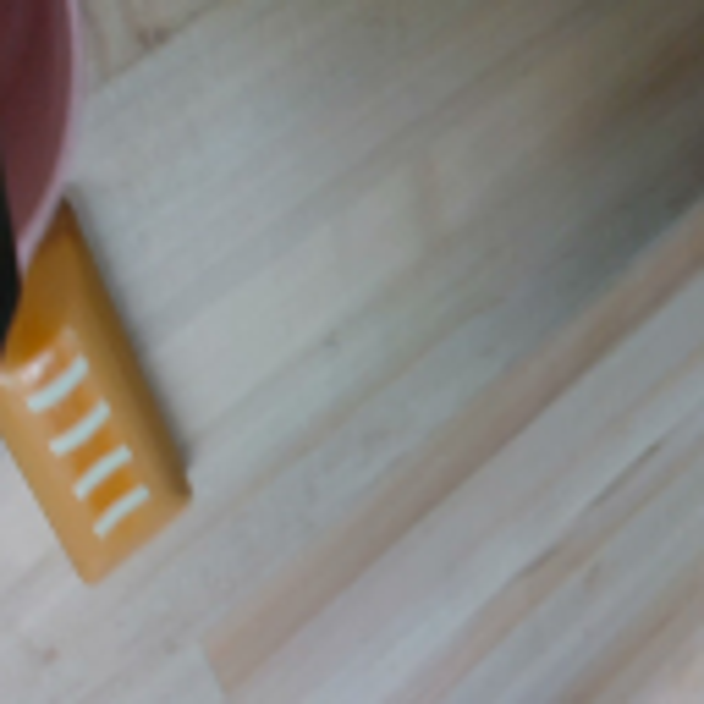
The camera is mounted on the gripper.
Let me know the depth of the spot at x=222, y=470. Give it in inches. around 11.9 inches
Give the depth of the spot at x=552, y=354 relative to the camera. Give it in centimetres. around 37.4 centimetres
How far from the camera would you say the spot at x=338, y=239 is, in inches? around 11.5 inches
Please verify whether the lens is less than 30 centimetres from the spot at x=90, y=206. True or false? true
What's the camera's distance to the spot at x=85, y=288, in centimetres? around 23.5 centimetres
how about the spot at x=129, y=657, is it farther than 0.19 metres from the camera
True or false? true
